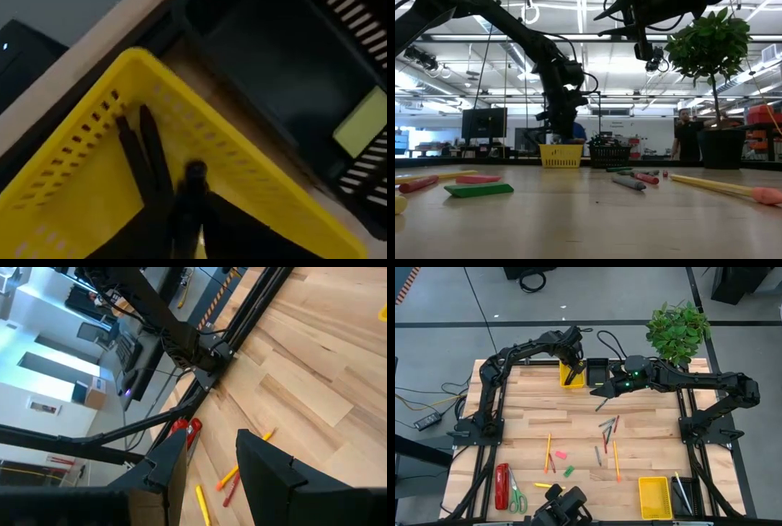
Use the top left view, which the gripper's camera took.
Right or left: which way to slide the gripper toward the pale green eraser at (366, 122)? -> right
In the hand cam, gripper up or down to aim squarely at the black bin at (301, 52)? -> up
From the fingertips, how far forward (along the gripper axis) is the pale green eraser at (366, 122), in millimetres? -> 90
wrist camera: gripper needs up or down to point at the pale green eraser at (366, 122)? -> up
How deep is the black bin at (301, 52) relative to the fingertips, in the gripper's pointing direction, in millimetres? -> 105
